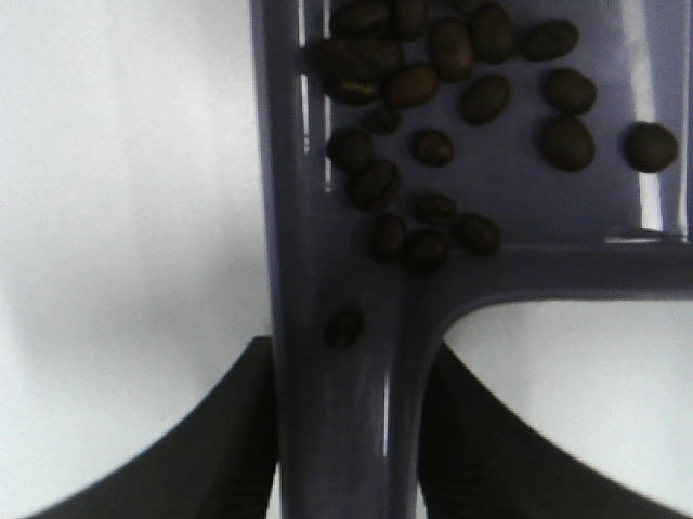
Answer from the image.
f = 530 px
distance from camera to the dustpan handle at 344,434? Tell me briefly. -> Depth: 4.8 in.
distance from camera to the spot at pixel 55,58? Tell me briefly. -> Depth: 4.1 in.
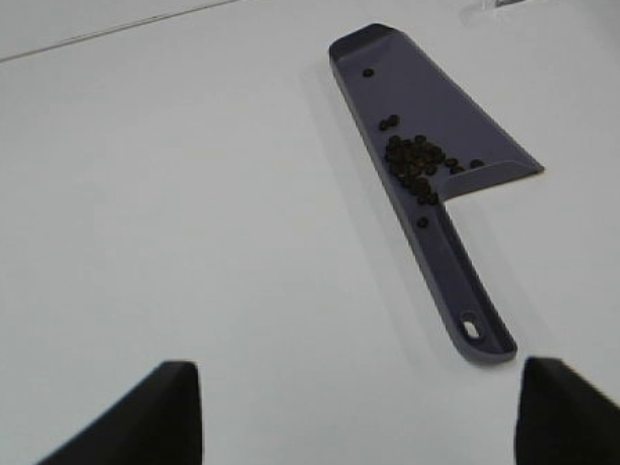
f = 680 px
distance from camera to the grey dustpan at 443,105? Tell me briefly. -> Depth: 22.0 in.
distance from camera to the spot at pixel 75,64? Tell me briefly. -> Depth: 26.1 in.
